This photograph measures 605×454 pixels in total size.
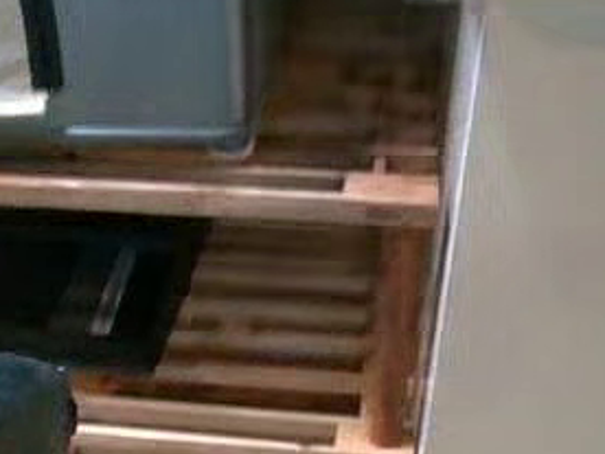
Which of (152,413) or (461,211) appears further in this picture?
(152,413)

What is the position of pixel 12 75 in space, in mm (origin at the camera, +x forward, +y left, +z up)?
(463, 148, 76)

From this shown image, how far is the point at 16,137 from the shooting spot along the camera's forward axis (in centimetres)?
48.2

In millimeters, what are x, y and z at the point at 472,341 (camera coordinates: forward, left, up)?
(476, -92, -62)

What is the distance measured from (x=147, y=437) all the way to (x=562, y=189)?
13.64 inches

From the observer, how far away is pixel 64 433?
98mm

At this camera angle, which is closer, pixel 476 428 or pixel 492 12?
pixel 492 12

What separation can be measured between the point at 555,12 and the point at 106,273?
423mm

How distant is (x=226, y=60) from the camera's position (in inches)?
18.53

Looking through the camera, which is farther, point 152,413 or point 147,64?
point 152,413

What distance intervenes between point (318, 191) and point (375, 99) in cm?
12.4

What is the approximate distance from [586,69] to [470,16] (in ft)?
0.18

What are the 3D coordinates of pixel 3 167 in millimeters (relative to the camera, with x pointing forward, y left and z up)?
(490, 163, 32)

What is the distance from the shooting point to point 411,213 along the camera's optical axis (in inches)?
18.22

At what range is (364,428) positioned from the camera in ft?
1.95

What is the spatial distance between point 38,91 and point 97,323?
222 millimetres

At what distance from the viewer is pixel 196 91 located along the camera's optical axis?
0.47 meters

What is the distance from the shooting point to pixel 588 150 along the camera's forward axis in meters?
0.41

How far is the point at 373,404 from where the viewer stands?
57.5 cm

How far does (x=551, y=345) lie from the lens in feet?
1.55

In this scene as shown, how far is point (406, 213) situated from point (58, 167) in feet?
0.63
